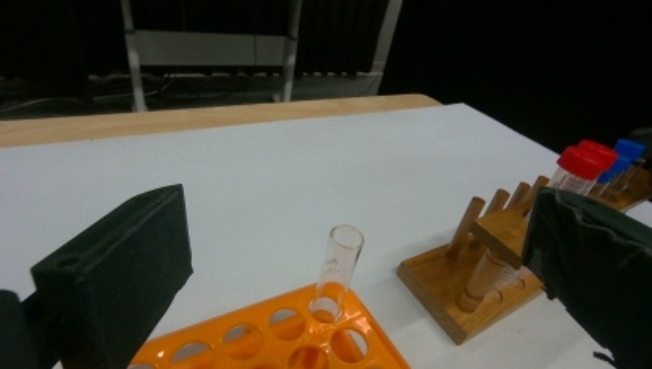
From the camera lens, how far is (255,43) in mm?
1700

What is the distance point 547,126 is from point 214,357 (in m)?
1.110

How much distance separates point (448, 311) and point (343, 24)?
2.470m

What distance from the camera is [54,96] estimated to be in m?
1.588

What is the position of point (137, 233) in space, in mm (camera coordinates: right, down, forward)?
(-37, 10, 66)

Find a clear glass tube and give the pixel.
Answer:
(336,269)

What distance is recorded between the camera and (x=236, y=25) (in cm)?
191.5

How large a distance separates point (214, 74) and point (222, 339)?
7.440ft

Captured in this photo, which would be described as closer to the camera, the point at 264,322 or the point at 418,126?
the point at 264,322

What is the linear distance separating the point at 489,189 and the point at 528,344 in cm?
20.7

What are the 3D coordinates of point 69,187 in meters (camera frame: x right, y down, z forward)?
(-0.215, 0.003, 0.283)

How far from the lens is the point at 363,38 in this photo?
8.315ft

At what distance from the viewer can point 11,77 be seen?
5.003ft

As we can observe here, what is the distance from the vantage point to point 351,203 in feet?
1.104

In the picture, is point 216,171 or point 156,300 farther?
point 216,171

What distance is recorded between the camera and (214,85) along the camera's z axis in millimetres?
2066

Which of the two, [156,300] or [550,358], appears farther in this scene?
[550,358]

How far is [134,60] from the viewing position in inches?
57.34
